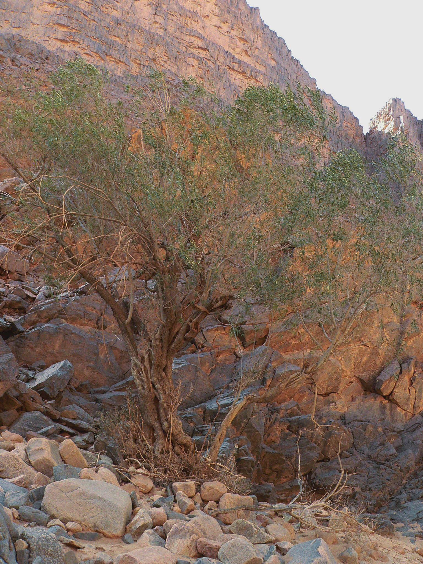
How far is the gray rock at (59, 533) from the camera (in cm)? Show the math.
Edge pixels: (51, 526), (67, 537)
Physical size ≈ 21.9 cm
Size in the image = √((67 − 51)² + (537 − 526)²) = 19 px
Focal length ≈ 440 px
Depth = focal length × physical size ÷ size in the image = 440 × 21.9 ÷ 19 = 507.2 cm
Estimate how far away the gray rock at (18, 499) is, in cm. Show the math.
Edge pixels: (4, 499), (28, 499)
Physical size ≈ 29.5 cm
Size in the image = 28 − 4 = 24 px
Depth = focal length × physical size ÷ size in the image = 440 × 29.5 ÷ 24 = 540.8 cm
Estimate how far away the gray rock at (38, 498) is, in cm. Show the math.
Edge pixels: (44, 485), (38, 509)
Physical size ≈ 31.0 cm
Size in the image = √((44 − 38)² + (509 − 485)²) = 25 px
Depth = focal length × physical size ÷ size in the image = 440 × 31.0 ÷ 25 = 545.6 cm
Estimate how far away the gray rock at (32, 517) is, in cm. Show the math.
Edge pixels: (17, 510), (49, 520)
Physical size ≈ 37.9 cm
Size in the image = √((49 − 17)² + (520 − 510)²) = 34 px
Depth = focal length × physical size ÷ size in the image = 440 × 37.9 ÷ 34 = 490.5 cm
